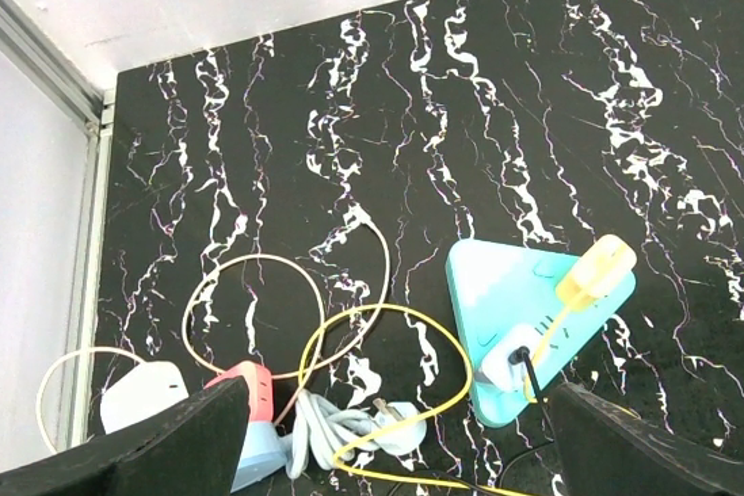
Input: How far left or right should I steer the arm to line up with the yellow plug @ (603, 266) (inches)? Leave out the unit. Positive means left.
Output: -4.9
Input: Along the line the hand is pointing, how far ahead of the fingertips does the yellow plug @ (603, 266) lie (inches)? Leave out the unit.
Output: 6.2
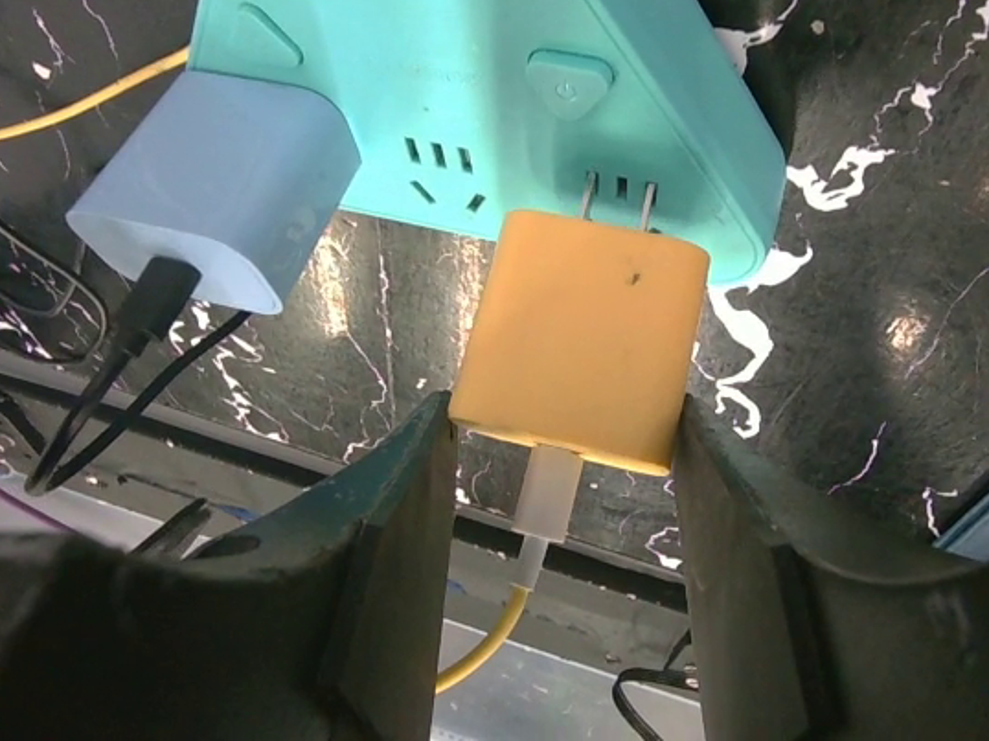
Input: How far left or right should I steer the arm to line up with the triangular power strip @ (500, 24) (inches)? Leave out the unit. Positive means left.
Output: 0.4
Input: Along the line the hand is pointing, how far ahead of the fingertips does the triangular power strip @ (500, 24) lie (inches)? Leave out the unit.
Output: 1.5
